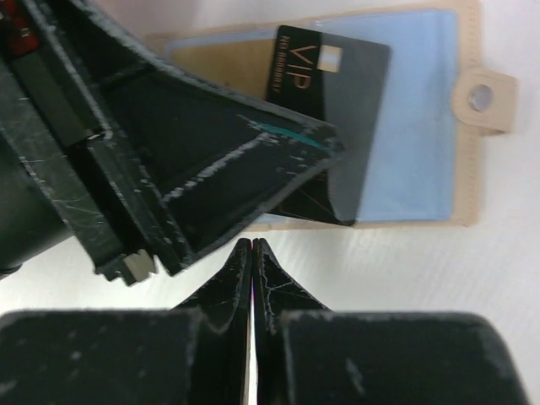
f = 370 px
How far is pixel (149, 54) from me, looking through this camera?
10.6 centimeters.
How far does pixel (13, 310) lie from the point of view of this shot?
21.9 centimeters.
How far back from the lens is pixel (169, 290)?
20.6 centimeters.
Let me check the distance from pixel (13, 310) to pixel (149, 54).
20.2 centimeters.
